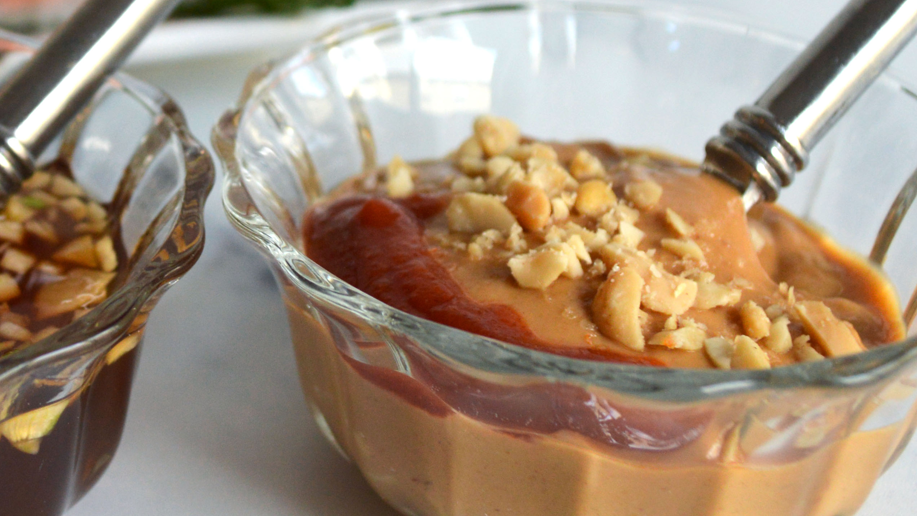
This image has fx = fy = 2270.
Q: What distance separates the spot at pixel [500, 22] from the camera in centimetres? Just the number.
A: 36.5
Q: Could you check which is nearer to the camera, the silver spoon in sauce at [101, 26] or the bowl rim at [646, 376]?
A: bowl rim
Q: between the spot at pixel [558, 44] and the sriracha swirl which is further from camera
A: spot at pixel [558, 44]
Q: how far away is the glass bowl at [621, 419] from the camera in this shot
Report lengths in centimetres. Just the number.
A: 27.2
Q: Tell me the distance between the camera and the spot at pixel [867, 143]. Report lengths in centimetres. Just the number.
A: 33.7
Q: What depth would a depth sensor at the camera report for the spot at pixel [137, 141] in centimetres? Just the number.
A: 33.3
